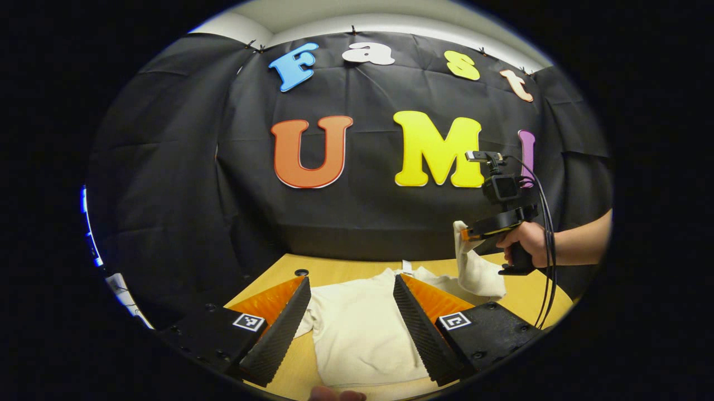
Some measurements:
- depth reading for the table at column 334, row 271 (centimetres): 59.0
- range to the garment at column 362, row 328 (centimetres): 28.2
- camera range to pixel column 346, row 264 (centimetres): 64.2
